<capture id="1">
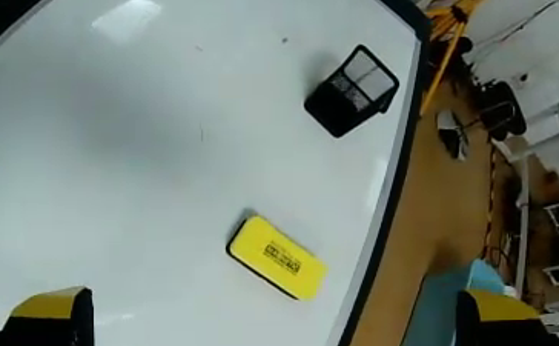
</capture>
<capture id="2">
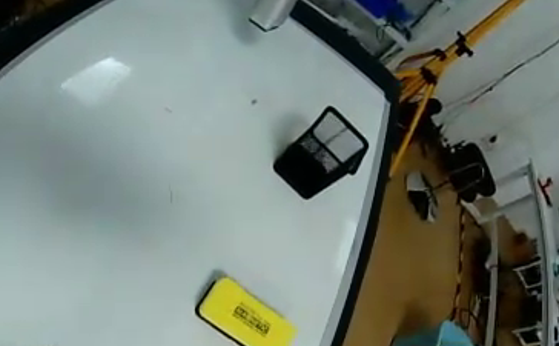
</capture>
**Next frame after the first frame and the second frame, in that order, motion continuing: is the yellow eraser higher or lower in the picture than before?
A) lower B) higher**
A

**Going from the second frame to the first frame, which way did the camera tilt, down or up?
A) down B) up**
A

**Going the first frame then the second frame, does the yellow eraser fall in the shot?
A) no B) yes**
B

